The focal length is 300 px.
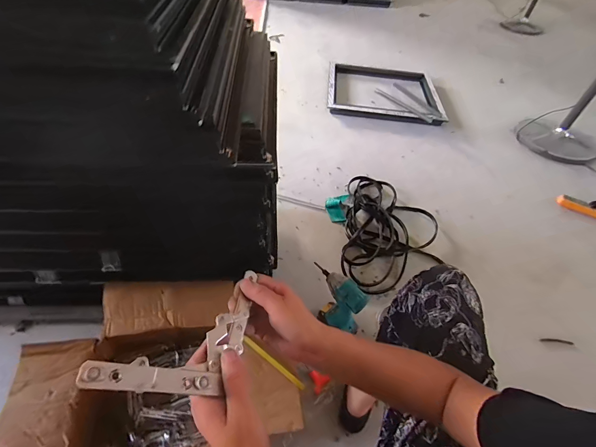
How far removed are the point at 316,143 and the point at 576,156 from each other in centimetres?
147.2

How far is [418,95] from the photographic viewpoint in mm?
2282

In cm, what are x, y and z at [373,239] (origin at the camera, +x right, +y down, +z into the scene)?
(31.0, 6.4, 125.3)

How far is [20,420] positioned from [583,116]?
2705mm

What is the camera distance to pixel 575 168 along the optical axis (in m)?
1.685

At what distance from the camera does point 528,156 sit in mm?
1872

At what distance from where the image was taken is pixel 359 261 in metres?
1.174

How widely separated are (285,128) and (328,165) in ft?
1.020

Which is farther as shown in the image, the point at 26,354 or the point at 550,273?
the point at 550,273

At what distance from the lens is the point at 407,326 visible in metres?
0.623

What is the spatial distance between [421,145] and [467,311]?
60.67 inches

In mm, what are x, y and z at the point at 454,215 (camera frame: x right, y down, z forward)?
(730, -39, 1423)

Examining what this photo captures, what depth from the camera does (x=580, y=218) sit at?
4.774 ft

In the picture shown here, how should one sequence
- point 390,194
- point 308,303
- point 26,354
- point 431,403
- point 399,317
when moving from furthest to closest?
point 390,194, point 308,303, point 26,354, point 399,317, point 431,403

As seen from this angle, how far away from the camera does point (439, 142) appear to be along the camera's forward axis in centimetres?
180.0

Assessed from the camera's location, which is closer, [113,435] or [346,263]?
[113,435]

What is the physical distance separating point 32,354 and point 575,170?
246.2cm

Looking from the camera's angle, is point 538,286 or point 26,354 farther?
point 538,286

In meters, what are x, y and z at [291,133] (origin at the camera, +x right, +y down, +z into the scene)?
(-0.036, -0.488, 1.639)

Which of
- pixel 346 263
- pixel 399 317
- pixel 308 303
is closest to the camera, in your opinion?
pixel 399 317

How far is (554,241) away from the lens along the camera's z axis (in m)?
1.447

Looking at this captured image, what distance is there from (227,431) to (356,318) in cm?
81.5

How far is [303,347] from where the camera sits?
364 millimetres
